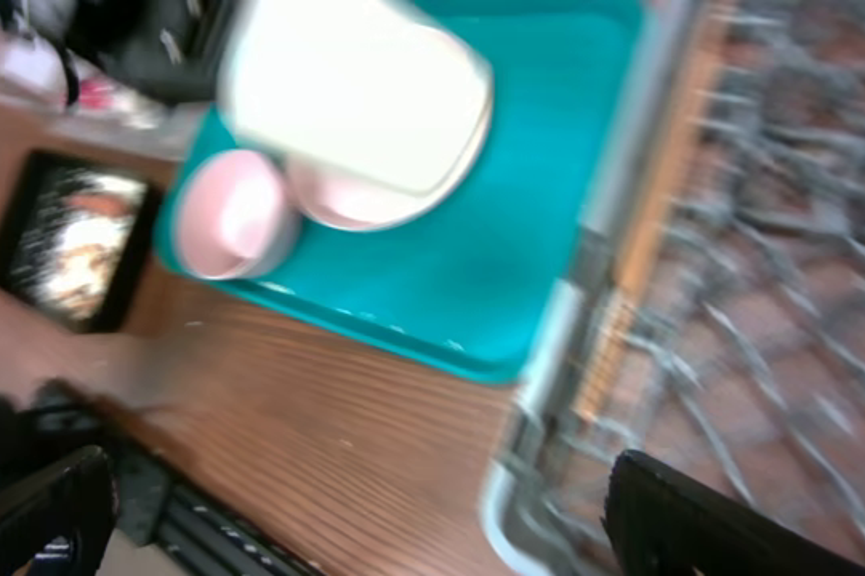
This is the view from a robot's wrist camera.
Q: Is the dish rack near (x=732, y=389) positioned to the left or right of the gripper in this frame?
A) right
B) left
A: A
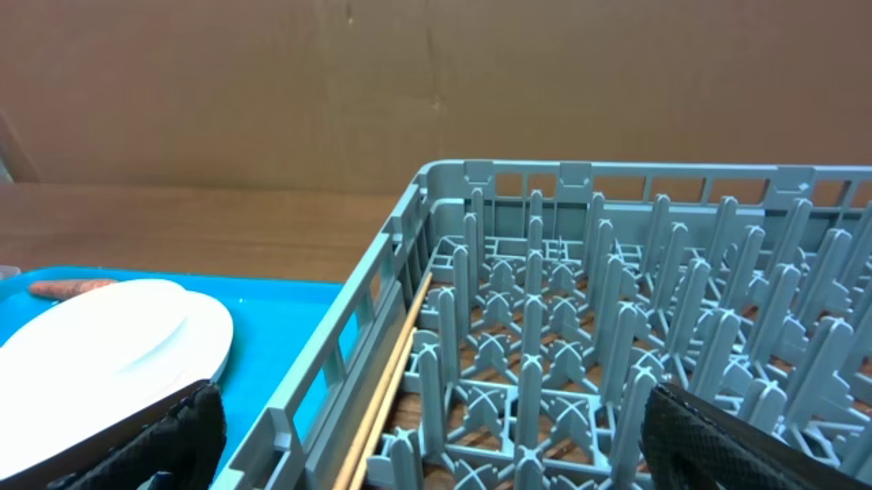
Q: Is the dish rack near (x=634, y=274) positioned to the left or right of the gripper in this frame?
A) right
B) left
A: A
